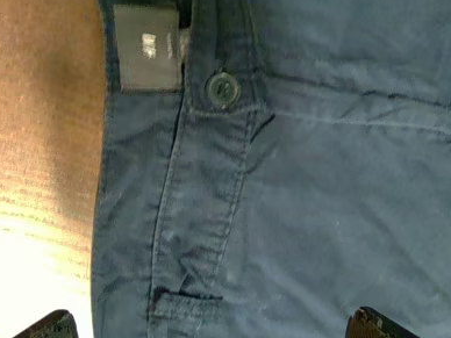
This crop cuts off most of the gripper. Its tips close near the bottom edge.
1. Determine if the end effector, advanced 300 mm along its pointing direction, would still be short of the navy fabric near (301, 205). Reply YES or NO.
NO
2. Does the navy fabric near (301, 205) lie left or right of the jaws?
Right
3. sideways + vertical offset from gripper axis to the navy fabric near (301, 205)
Right: 54 mm, down: 35 mm
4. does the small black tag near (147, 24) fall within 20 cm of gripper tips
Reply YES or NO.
YES
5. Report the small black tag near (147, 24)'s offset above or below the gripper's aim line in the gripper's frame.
Up: 66 mm
